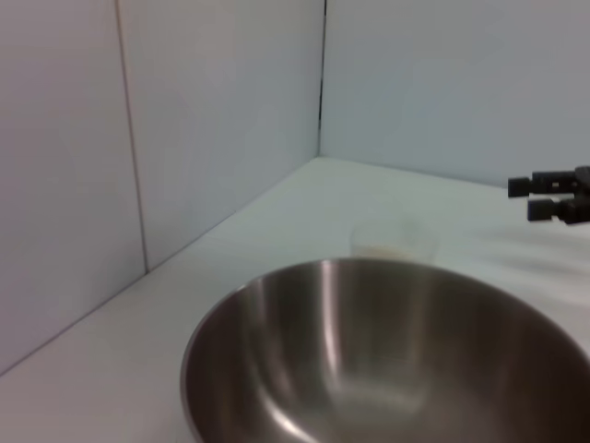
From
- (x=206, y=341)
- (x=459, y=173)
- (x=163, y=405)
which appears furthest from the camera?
(x=459, y=173)

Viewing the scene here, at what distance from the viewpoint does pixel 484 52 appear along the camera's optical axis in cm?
70.1

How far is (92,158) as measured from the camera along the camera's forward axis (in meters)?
0.448

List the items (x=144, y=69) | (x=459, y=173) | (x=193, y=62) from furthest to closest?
(x=459, y=173), (x=193, y=62), (x=144, y=69)

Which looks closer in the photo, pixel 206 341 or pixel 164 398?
pixel 206 341

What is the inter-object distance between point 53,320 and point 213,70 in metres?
0.282

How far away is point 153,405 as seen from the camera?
1.294 ft

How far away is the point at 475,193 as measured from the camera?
2.426ft

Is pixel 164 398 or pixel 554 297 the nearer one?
pixel 164 398

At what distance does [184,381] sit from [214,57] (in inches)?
14.63

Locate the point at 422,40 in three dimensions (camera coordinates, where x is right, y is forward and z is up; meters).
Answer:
(0.173, 0.731, 0.237)

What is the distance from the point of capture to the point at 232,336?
36.0 centimetres

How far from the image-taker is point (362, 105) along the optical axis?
0.805 meters

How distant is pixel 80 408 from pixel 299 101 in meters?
0.498

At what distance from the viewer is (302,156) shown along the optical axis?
0.816 meters

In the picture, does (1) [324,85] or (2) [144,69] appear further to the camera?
(1) [324,85]

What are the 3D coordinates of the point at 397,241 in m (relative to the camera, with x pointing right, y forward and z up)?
(0.120, 0.616, -0.019)

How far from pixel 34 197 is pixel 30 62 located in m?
0.094

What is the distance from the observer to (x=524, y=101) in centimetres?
70.4

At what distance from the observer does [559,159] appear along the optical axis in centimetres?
71.3

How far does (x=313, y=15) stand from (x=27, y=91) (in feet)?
1.506

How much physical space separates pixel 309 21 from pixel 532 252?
15.70 inches

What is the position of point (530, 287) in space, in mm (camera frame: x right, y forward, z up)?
(229, 538, -60)
